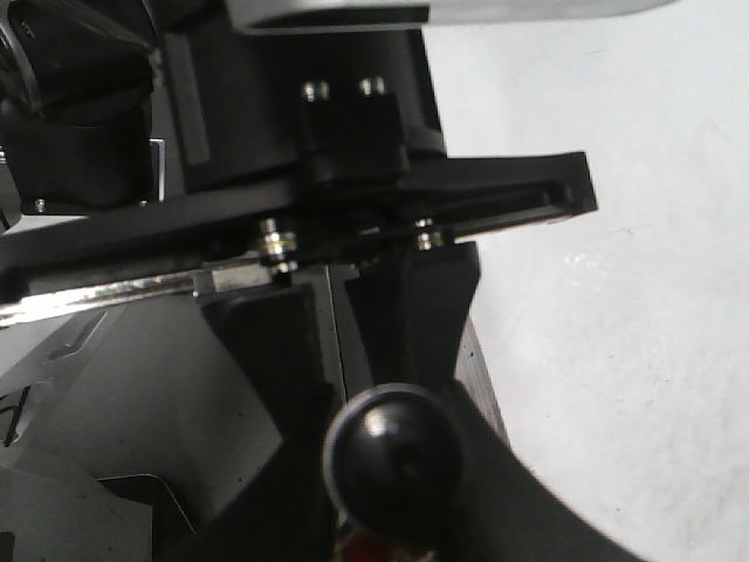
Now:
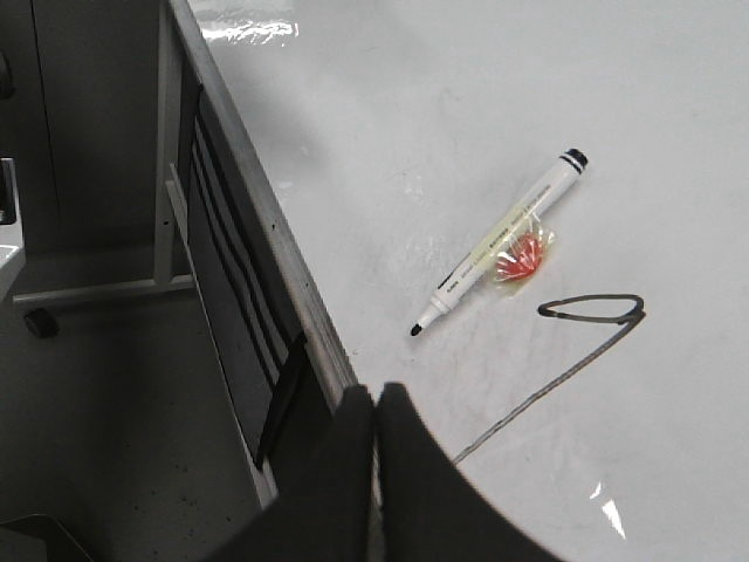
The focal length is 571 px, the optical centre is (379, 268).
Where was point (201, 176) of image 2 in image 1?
hidden
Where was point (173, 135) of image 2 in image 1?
hidden
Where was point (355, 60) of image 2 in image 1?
[574, 74]
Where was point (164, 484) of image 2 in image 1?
hidden
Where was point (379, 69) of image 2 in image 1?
[609, 90]
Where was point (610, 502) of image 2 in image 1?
out of view
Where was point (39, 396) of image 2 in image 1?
[169, 352]
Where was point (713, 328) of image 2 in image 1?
out of view
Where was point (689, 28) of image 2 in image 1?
out of view
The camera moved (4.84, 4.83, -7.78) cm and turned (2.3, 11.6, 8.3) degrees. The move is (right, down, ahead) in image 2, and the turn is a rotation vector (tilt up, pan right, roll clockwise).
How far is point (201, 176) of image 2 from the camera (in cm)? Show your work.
Match in image 1: hidden, so can't triangulate
Estimated depth ≈ 77.5 cm
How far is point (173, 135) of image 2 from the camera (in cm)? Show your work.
Match in image 1: hidden, so can't triangulate
Estimated depth ≈ 101.9 cm
